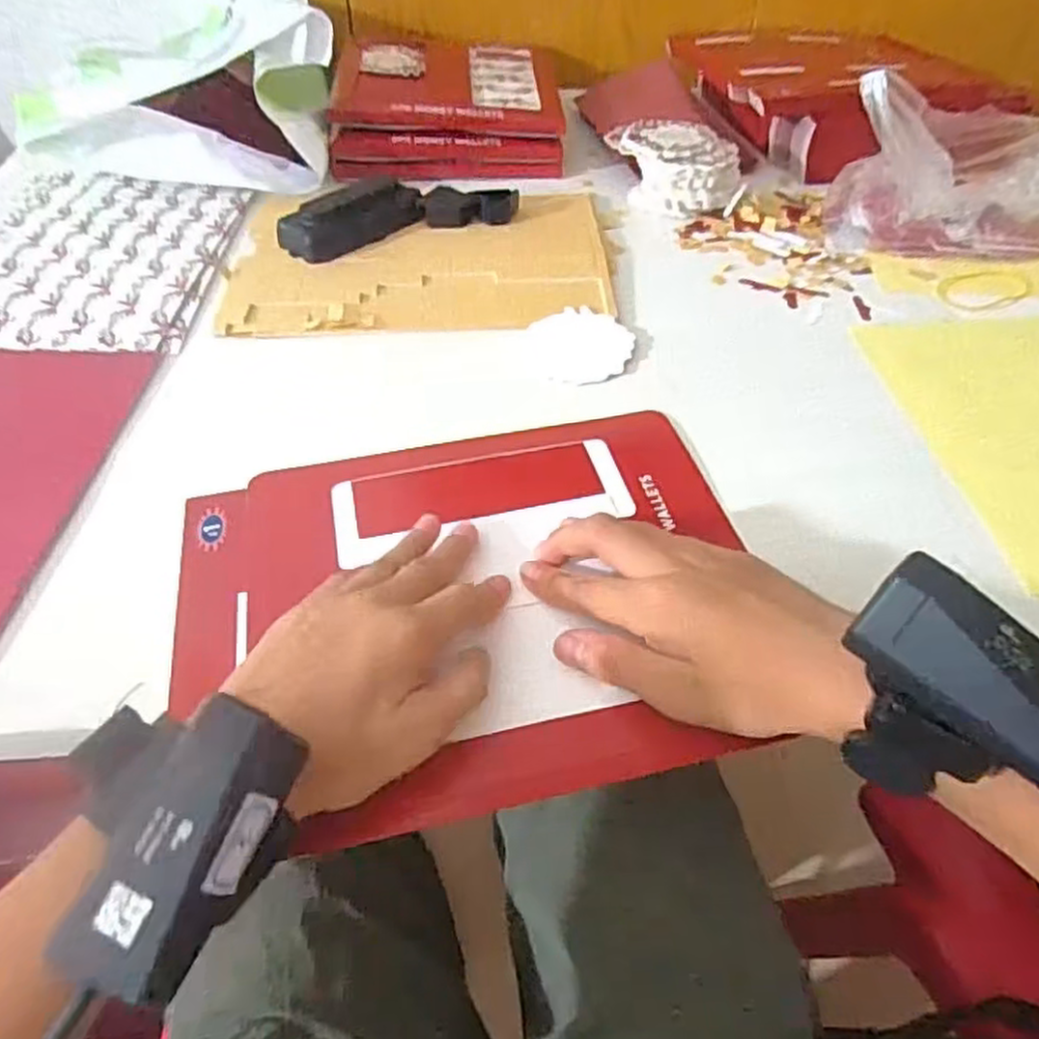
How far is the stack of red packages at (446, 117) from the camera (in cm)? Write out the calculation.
Edge pixels: (327, 111), (564, 113)
Real span: about 21.1 cm
Apparent span = sqrt((564 - 327)^2 + (113 - 111)^2) = 237 px
Focal length: about 760 px
Distance from the camera = focal length * real span / apparent span = 760 * 21.1 / 237 = 67.7 cm
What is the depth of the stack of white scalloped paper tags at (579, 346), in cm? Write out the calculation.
Edge pixels: (523, 346), (635, 346)
Real span: about 7.0 cm
Apparent span = 635 - 523 = 112 px
Distance from the camera = focal length * real span / apparent span = 760 * 7.0 / 112 = 47.5 cm
